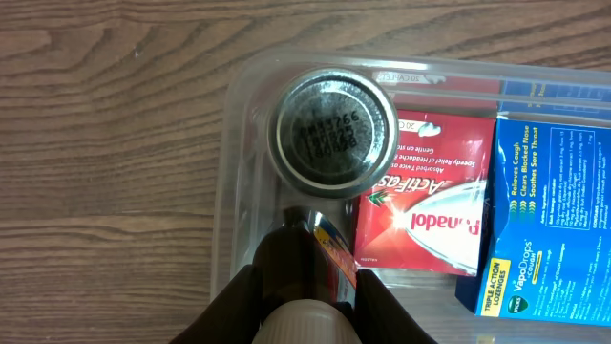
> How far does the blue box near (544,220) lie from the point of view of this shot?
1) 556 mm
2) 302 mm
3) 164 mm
3
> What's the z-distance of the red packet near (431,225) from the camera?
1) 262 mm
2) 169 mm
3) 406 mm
2
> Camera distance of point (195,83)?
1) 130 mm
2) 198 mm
2
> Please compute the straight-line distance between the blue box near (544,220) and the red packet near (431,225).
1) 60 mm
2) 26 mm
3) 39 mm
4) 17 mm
1
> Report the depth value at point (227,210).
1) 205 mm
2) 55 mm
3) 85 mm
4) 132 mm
1
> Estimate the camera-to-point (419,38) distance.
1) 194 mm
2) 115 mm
1
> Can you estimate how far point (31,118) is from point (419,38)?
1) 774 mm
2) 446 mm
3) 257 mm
3
